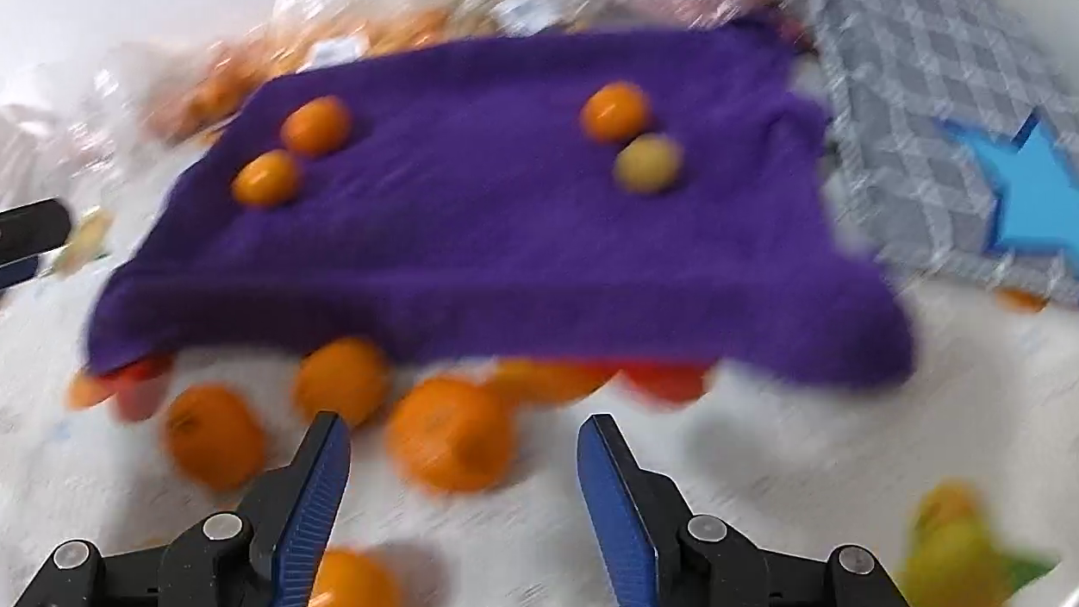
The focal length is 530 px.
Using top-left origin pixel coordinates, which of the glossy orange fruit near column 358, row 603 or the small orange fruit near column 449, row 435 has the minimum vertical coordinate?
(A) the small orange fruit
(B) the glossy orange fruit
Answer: (A)
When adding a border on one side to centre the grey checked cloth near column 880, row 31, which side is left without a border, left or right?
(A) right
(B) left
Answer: (B)
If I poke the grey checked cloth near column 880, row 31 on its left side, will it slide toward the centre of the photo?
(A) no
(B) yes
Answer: (A)
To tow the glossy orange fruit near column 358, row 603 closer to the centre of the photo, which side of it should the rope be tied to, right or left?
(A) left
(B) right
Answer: (B)
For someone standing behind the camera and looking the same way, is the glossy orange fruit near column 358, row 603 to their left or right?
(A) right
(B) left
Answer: (B)
